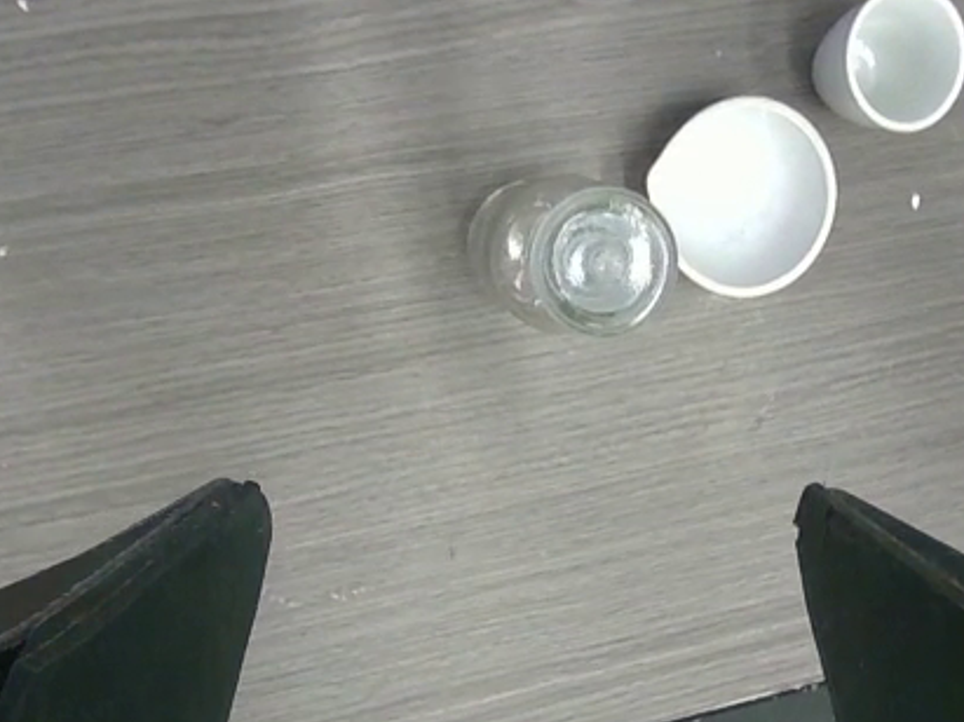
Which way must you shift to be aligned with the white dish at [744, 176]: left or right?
Right
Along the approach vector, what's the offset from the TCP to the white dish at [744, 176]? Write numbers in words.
Seventeen centimetres
